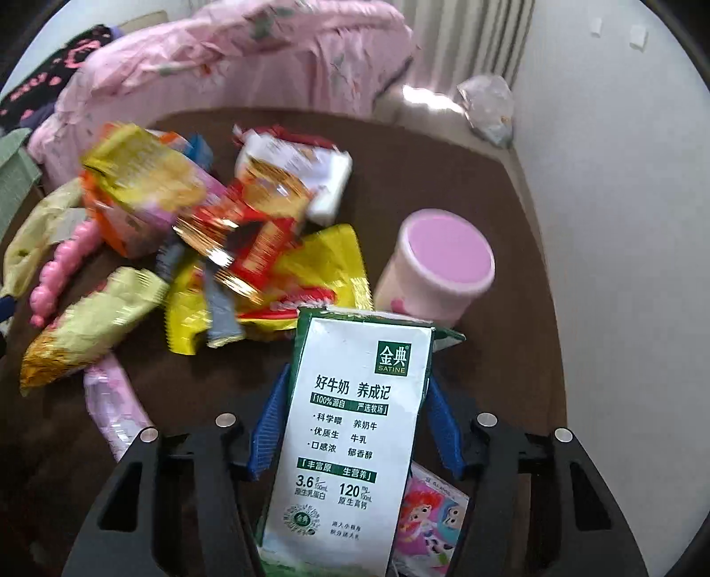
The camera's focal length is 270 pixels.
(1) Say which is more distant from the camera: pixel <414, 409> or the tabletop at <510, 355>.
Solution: tabletop at <510, 355>
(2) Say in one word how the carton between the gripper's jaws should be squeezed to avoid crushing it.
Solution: Gently
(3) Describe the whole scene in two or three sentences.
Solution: A dark brown table holds a pile of colourful snack wrappers, a pink-lidded container and a white and green Satine milk carton between the jaws of a black and blue gripper. Behind the table is a bed with pink bedding, and a plain pale wall runs along the right side. A plastic bag sits on the floor near the curtain.
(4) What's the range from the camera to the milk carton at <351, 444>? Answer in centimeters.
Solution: 8.5
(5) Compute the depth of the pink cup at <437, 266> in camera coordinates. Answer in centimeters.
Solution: 11.4
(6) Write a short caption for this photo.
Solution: A gripper reaches for an item on a brown table scattered with colourful snack packets.
